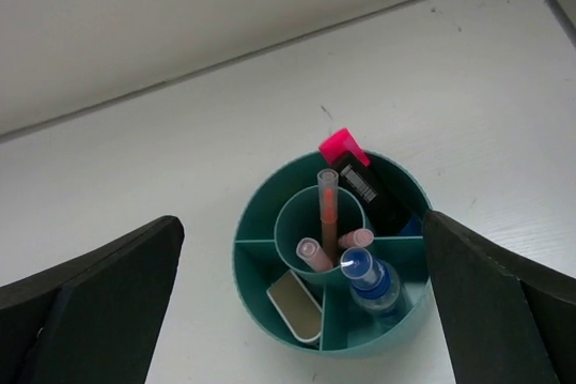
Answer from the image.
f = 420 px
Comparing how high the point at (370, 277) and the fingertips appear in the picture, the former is lower.
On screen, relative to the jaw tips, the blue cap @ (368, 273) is lower.
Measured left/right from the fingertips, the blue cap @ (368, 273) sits 3.2 centimeters right.
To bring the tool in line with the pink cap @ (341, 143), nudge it right.
